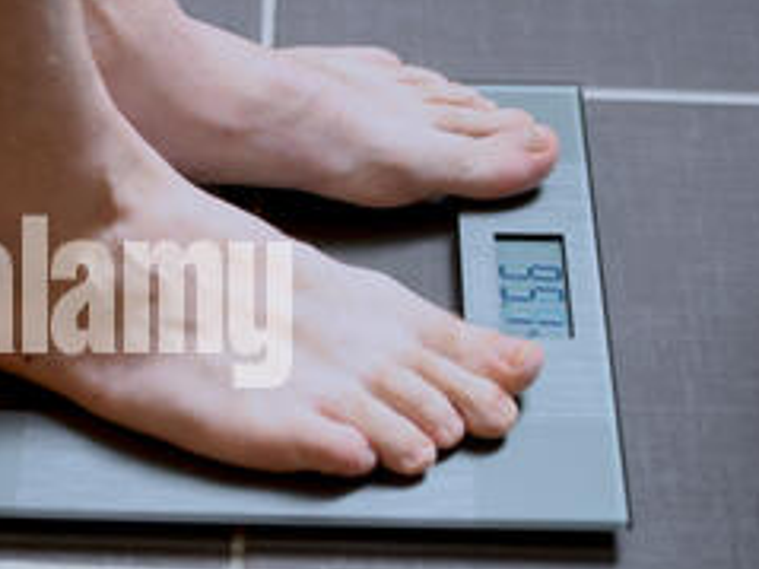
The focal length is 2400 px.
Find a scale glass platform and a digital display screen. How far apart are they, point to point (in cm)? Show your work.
Scale glass platform: pixel (154, 481), depth ≈ 93.4 cm
Digital display screen: pixel (535, 287), depth ≈ 98.5 cm
Gap across the image ≈ 17.4 cm
Depth gap = 98.5 − 93.4 = 5.1 cm
Straight-line distance = √(gap across the image² + depth gap²) = √(17.4² + 5.1²) = 18.1 cm
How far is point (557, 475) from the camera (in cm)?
92.6
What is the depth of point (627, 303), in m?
0.992
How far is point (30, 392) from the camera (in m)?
0.957
